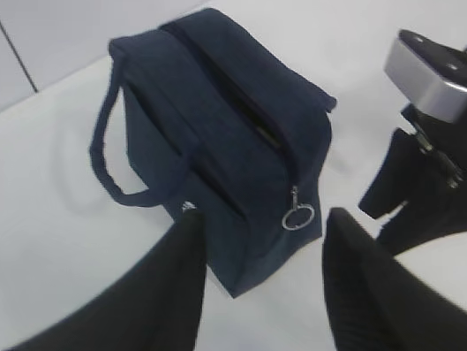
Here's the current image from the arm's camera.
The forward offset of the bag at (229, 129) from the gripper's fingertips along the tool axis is 19.7 centimetres.
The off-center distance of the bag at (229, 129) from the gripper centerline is 2.3 centimetres to the left.
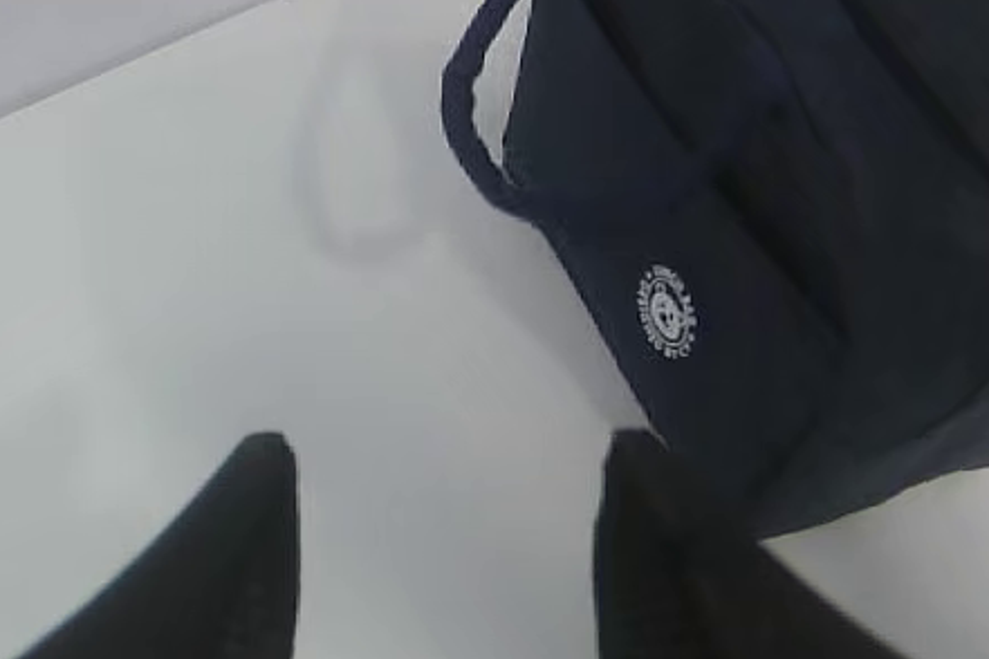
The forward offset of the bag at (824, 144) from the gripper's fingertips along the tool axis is 17.7 centimetres.
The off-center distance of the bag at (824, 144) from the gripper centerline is 10.0 centimetres to the right.
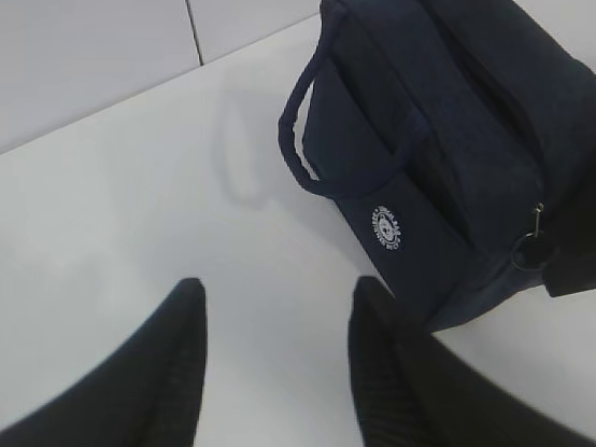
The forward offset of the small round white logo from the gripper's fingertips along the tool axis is 23.9 centimetres.
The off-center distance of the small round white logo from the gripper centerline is 8.0 centimetres to the right.
